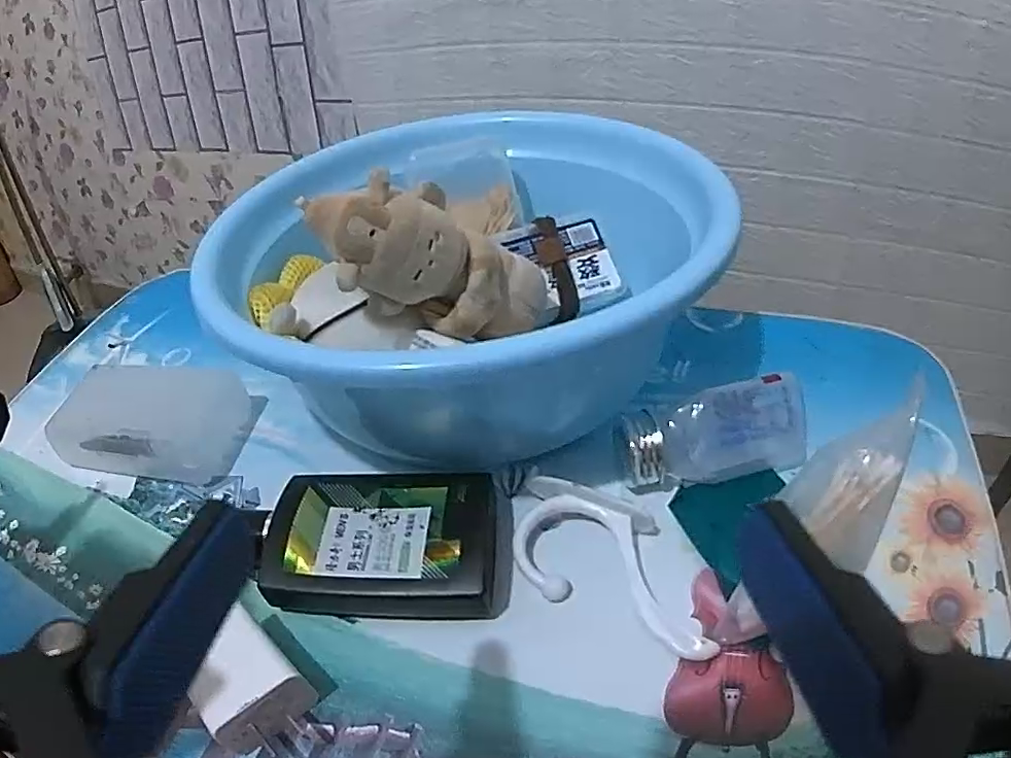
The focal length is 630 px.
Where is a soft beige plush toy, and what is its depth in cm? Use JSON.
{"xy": [396, 246], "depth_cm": 24.7}
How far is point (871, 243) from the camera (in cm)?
69.8
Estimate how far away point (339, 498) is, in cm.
24.2
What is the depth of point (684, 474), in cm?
24.6
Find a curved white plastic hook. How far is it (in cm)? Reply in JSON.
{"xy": [591, 506], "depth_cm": 23.8}
